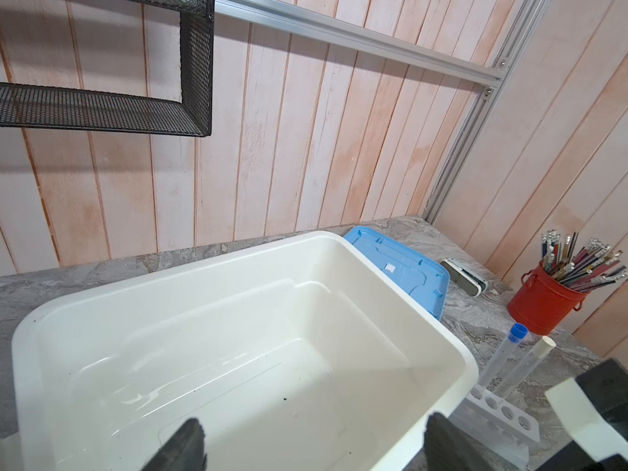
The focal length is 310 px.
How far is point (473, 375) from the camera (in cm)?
28.8
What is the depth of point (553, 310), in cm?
61.4
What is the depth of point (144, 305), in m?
0.29
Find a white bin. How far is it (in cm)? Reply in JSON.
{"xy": [271, 341], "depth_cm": 44.5}
